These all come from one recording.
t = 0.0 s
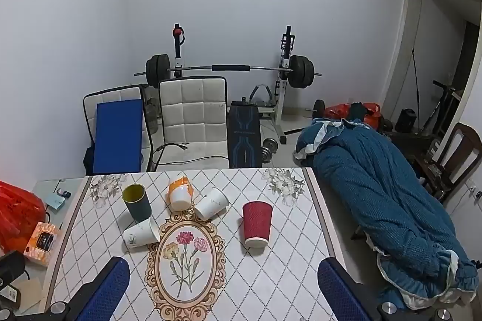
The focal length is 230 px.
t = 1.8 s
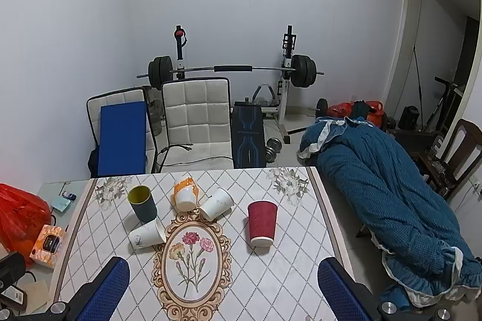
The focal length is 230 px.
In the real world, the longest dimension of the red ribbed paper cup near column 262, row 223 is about 0.13 meters.
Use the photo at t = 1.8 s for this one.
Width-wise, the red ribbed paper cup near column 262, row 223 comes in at 0.08 meters.
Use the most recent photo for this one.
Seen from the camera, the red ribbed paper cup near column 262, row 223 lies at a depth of 0.59 meters.
